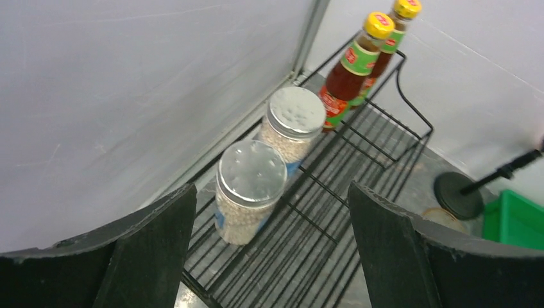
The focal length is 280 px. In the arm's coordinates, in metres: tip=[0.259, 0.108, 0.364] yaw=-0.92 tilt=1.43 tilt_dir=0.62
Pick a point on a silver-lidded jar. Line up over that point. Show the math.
Silver-lidded jar: pixel (293, 120)
Going straight down, the gripper lands at: (228, 280)
Gap right in the picture ≈ 0.033 m
Gap up in the picture ≈ 0.103 m
Picture right, in the arm's axes = (cos(yaw), sin(yaw)) = (cos(-0.92), sin(-0.92)) = (0.606, -0.796)
Picture up, in the arm's axes = (-sin(yaw), cos(yaw)) = (0.796, 0.606)
Move = gap right × picture right + gap up × picture up = 0.033 × (0.606, -0.796) + 0.103 × (0.796, 0.606) = (0.102, 0.036) m
New position = tip + move = (0.259, 0.108) + (0.102, 0.036) = (0.361, 0.144) m
Distance to move = √(0.102² + 0.036²) = 0.108 m
Already lined up (within 0.02 m)? 0.108 ≥ 0.02, so no
